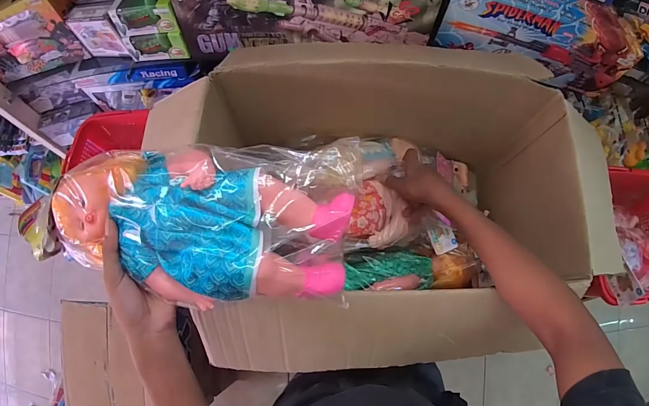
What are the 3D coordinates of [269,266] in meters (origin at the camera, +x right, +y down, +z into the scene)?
(-0.049, 0.056, 0.324)

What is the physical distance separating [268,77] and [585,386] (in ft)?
1.66

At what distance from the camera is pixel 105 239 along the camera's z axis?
1.037ft

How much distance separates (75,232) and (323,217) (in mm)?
258

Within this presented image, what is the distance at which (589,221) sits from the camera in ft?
1.35

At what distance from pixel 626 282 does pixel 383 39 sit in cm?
63.0

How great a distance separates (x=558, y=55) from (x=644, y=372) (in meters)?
1.90

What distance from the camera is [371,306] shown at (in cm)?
39.2

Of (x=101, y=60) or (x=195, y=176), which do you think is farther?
(x=101, y=60)

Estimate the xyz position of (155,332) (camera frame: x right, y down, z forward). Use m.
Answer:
(-0.169, 0.122, 0.322)

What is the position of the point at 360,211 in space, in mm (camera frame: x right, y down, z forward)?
(54, 13, 551)

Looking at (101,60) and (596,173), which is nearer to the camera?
(596,173)

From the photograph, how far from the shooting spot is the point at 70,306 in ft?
2.07

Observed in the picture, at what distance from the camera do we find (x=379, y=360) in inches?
17.30

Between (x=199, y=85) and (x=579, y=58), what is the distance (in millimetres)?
680

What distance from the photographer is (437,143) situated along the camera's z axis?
69.2 centimetres

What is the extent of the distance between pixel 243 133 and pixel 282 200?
35.3cm

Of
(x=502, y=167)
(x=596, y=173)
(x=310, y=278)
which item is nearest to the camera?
(x=310, y=278)

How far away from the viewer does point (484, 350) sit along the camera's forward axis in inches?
17.54

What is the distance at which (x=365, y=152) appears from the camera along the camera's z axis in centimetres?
61.8

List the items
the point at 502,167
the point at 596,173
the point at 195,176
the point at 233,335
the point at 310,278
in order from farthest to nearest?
the point at 502,167
the point at 596,173
the point at 233,335
the point at 310,278
the point at 195,176

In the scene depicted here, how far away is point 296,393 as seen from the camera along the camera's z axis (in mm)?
494

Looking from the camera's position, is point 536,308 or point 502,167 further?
point 502,167
